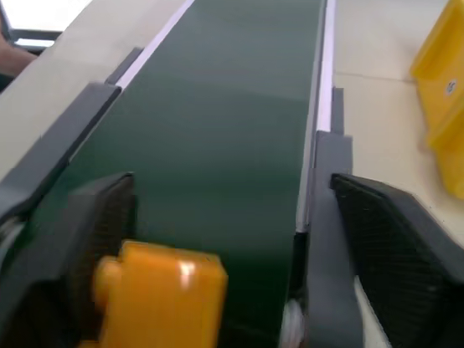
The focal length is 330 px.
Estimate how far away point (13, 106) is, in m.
0.231
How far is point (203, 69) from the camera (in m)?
0.155
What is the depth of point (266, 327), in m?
0.080
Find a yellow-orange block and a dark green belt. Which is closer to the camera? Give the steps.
Yellow-orange block: at (157, 293), depth ≈ 6.5 cm
Dark green belt: at (227, 121), depth ≈ 13.2 cm
Comparison: 6.5 < 13.2
Closer: yellow-orange block
